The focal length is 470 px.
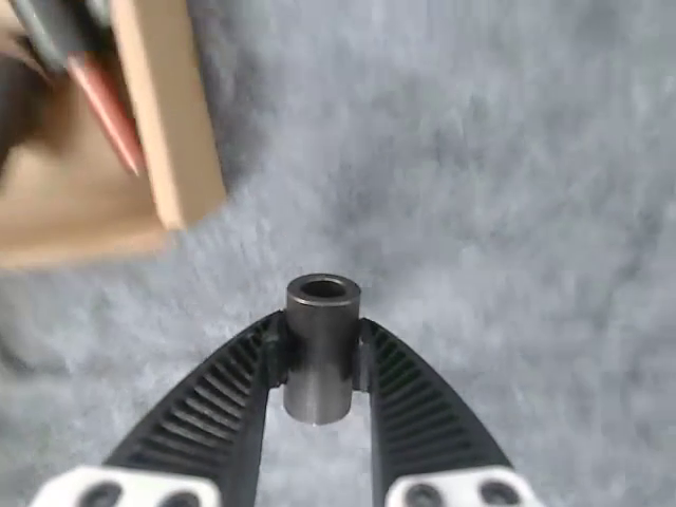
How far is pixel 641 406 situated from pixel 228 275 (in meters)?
0.139

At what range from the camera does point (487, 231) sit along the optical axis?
147 millimetres

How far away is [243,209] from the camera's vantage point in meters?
0.154

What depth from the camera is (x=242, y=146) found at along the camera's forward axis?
0.489 feet

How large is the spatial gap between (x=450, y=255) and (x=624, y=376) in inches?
2.63

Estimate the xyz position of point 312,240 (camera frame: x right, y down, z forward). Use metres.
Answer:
(-0.012, -0.004, 0.154)

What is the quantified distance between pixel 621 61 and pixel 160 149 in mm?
126

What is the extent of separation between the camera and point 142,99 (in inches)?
4.52

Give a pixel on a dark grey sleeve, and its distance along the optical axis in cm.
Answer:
[320,349], 10.9 cm

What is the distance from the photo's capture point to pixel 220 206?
15.0 cm

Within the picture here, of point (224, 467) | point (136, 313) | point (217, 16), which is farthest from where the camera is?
point (136, 313)

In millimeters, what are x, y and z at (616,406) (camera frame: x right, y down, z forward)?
(85, 48, 152)

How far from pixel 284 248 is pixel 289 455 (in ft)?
0.244

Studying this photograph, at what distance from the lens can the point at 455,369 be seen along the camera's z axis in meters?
0.157

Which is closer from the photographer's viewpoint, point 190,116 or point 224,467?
point 224,467

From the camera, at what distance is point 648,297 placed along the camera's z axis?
0.145 m

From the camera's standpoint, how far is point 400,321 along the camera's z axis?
0.156 meters

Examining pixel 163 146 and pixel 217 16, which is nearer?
pixel 163 146
